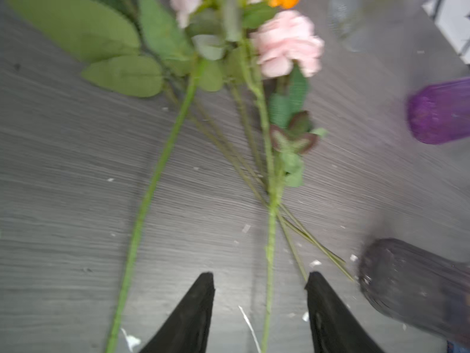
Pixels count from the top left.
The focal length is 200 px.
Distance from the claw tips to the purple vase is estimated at 430 millimetres.
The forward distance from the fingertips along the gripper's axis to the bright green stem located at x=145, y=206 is 79 millimetres.
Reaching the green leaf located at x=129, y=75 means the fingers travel 106 millimetres to the left, 80 millimetres up and 122 millimetres forward.
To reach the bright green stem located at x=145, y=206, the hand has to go left.
